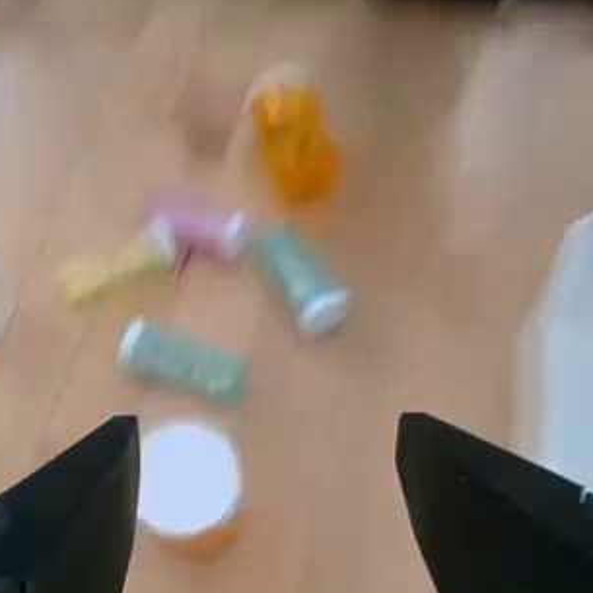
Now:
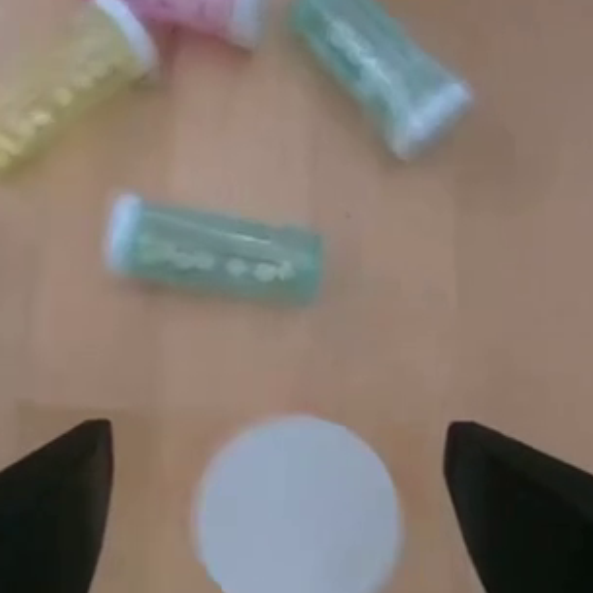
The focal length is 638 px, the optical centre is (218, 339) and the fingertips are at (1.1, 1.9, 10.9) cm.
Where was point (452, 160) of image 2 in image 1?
[340, 341]
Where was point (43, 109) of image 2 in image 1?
[105, 275]
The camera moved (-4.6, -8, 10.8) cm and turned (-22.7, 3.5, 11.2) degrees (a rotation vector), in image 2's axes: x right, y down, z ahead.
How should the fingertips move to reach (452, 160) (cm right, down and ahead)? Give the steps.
Same point in image 1: (340, 341)
Lens distortion: small
Corrected for the turn = (340, 341) rotated by (22.7, -3.5, -11.2) degrees = (280, 55)
Shift in x = 280 − 452 = -172 px
Pixels from centre = 280 − 218 = 62 px
Depth = (focal length × move right − pixels from centre × move ahead) ÷ shift = (638 × (-4.6) − 62 × 10.8) ÷ (-172) = (-2934.8 − 669.6) ÷ (-172) = -3604.4 ÷ (-172) = 21.0 cm
Right of the camera = (x − centre x) × depth ÷ focal length = (452 − 218) × 21.0 ÷ 638 = 7.7 cm
Down from the camera = (y − centre y) × depth ÷ focal length = (160 − 339) × 21.0 ÷ 638 = -5.9 cm
Offset = (right, down, depth) − fingertips = (7.7, -5.9, 21.0) − (1.1, 1.9, 10.9) = (6.6, -7.8, 10.1) cm
Between the fingers? no
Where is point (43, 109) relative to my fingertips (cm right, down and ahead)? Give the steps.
Same point in image 1: (105, 275)
Lens distortion: small
Corrected for the turn = (105, 275) rotated by (22.7, -3.5, -11.2) degrees = (8, 25)
Shift in y = 25 − 109 = -84 px
Pixels from centre = 25 − 339 = -314 px
Depth = (focal length × move down − pixels from centre × move ahead) ÷ shift = (638 × (-8) − (-314) × 10.8) ÷ (-84) = (-5104 − (-3391.2)) ÷ (-84) = -1712.8 ÷ (-84) = 20.4 cm
Right of the camera = (x − centre x) × depth ÷ focal length = (43 − 218) × 20.4 ÷ 638 = -5.6 cm
Down from the camera = (y − centre y) × depth ÷ focal length = (109 − 339) × 20.4 ÷ 638 = -7.4 cm
Offset = (right, down, depth) − fingertips = (-5.6, -7.4, 20.4) − (1.1, 1.9, 10.9) = (-6.7, -9.3, 9.5) cm
Between the fingers? no
